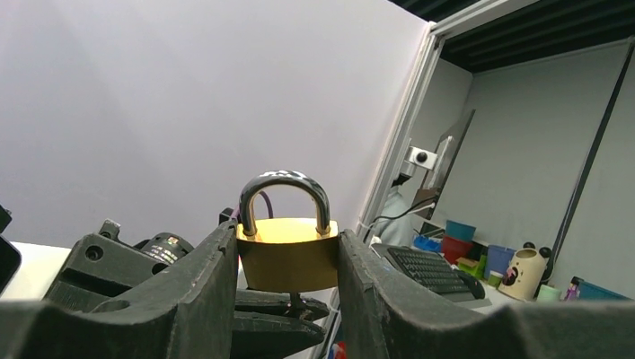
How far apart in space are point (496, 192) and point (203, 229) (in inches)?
119.01

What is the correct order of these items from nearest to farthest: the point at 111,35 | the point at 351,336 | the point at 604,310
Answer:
the point at 604,310, the point at 351,336, the point at 111,35

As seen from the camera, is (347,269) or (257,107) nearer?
(347,269)

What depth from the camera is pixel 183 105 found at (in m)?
0.760

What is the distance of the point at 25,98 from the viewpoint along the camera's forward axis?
0.684 metres

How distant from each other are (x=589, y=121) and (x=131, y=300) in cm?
334.3

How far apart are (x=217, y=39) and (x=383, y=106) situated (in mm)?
387

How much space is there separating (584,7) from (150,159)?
10.100ft

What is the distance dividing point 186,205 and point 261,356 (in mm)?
662

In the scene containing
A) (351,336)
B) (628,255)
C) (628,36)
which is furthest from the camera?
(628,36)

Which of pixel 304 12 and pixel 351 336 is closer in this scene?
pixel 351 336

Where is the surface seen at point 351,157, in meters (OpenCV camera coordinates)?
(0.075, -0.050, 0.890)

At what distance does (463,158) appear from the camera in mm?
3757

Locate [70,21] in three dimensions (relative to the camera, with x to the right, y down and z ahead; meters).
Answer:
(-0.451, -0.288, 0.681)

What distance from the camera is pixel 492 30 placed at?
131.15 inches

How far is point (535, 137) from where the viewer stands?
3121mm

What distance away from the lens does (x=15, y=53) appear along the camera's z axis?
26.24 inches

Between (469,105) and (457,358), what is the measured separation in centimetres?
420.8

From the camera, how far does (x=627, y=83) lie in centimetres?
264.6

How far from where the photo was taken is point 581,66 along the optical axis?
296.5 centimetres

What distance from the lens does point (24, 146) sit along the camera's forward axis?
69.6 centimetres

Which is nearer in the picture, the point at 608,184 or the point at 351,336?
the point at 351,336

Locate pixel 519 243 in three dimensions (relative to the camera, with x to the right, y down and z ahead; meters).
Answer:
(1.505, 0.481, 2.974)
